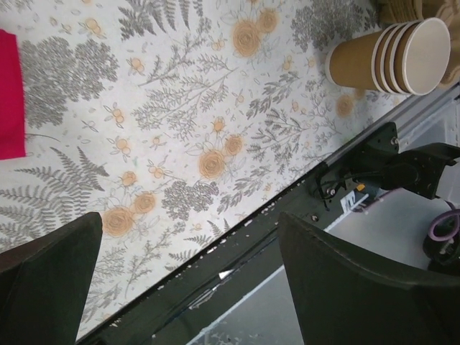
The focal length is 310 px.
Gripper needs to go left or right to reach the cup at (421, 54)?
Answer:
Should be right.
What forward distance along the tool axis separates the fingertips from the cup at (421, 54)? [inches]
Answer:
Approximately 10.5 inches.
